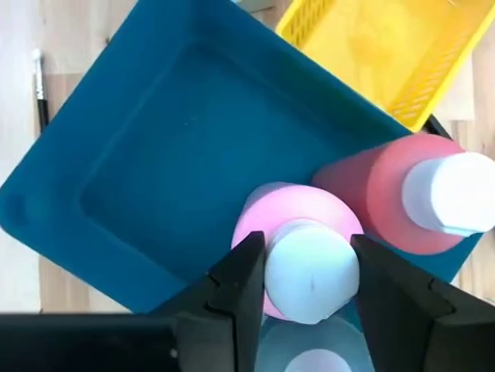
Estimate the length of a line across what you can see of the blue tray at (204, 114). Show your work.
Real size ≈ 18.5 cm
Edges: (106, 293), (290, 45)
Apparent size = √((290 − 106)² + (293 − 45)²) = 309 px
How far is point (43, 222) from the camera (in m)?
0.22
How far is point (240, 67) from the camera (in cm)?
26.8
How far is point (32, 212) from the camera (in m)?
0.21
